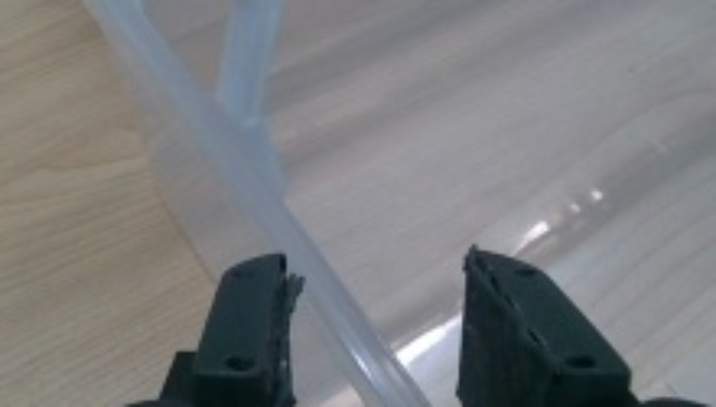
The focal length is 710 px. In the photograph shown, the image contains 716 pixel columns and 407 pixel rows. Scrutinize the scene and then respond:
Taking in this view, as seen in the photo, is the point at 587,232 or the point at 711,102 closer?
the point at 587,232

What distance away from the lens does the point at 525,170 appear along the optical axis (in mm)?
245

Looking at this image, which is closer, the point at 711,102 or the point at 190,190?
the point at 190,190

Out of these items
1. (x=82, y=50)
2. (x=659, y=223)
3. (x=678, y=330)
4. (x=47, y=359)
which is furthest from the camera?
(x=82, y=50)

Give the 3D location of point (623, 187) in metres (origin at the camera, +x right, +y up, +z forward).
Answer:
(0.088, 0.005, 0.245)

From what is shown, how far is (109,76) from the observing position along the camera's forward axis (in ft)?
0.830

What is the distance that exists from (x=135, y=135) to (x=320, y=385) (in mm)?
109

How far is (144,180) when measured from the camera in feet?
0.756

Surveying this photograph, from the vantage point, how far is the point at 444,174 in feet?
0.794

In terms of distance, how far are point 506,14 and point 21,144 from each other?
186 mm

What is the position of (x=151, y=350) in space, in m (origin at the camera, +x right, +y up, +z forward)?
(-0.060, -0.043, 0.199)

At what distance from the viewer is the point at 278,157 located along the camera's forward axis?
23.9 centimetres

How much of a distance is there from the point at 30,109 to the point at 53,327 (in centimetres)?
8.5

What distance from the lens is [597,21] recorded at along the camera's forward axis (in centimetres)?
28.7

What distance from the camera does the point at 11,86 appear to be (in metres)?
0.247

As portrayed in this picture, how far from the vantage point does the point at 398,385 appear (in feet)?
0.641

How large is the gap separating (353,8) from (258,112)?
0.209ft

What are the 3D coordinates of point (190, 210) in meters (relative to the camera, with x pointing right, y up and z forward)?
(-0.054, -0.002, 0.224)

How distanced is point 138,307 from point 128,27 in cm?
9.8

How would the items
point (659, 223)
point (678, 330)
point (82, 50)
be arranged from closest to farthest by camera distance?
point (678, 330)
point (659, 223)
point (82, 50)

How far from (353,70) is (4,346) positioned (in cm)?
15.1

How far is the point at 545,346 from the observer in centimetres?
8.0

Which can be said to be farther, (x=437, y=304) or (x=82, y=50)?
(x=82, y=50)
